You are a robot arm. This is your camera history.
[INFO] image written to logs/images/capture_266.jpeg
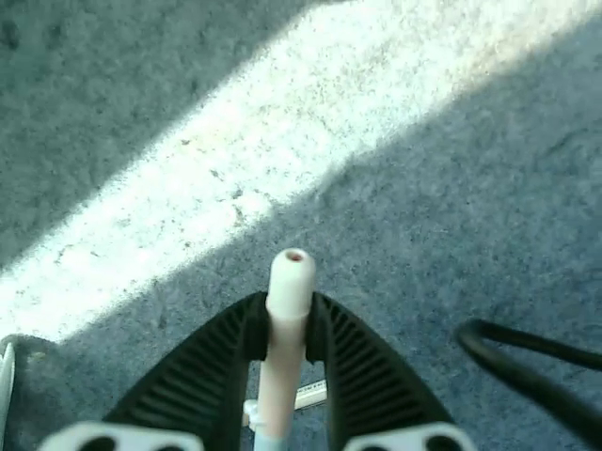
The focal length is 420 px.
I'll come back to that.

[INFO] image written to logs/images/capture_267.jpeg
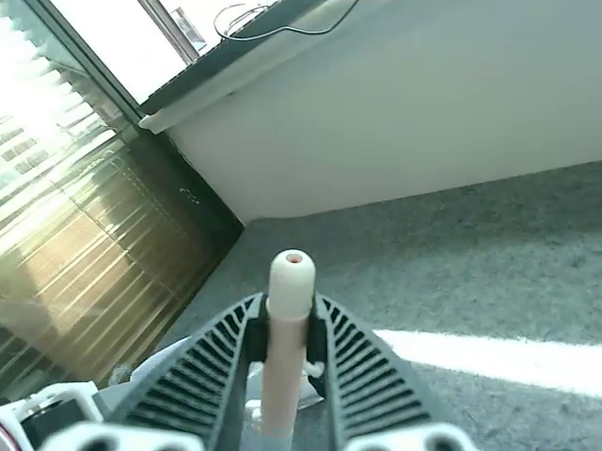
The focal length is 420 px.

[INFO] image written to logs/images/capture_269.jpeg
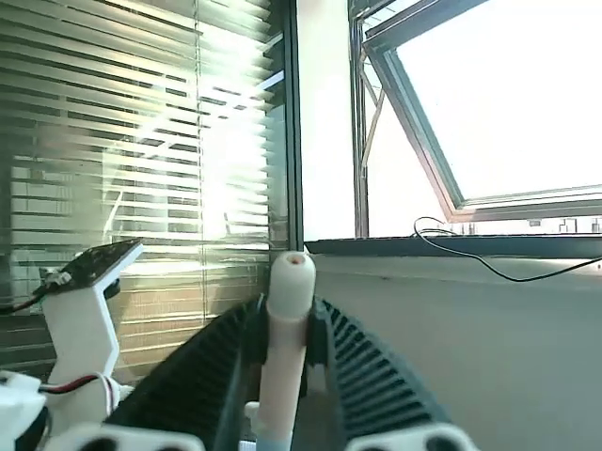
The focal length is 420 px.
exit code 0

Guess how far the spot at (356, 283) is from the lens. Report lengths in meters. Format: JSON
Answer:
{"result_m": 0.694}
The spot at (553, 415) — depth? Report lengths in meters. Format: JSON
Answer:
{"result_m": 0.455}
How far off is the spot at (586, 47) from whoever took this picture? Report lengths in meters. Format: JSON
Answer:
{"result_m": 0.705}
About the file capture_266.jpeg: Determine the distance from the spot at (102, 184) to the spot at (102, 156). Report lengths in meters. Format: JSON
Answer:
{"result_m": 0.015}
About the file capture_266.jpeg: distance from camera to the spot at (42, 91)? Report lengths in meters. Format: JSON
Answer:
{"result_m": 0.217}
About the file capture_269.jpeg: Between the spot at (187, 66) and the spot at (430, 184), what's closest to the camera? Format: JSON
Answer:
{"result": "spot at (187, 66)"}
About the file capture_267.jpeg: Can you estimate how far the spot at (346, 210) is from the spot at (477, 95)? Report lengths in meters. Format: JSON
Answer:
{"result_m": 0.269}
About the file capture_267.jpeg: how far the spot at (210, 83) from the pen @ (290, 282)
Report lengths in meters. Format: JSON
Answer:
{"result_m": 0.516}
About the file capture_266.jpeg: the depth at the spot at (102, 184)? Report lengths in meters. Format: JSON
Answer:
{"result_m": 0.228}
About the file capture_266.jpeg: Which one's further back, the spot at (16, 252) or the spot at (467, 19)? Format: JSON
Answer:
{"result": "spot at (16, 252)"}
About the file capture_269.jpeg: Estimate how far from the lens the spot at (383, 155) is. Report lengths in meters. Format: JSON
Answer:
{"result_m": 0.965}
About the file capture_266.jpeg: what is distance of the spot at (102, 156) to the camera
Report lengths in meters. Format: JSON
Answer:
{"result_m": 0.224}
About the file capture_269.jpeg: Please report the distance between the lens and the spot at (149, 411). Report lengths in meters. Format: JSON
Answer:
{"result_m": 0.081}
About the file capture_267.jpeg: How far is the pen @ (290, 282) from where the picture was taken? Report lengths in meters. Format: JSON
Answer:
{"result_m": 0.117}
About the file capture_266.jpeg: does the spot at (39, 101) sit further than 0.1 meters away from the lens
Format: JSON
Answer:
{"result": true}
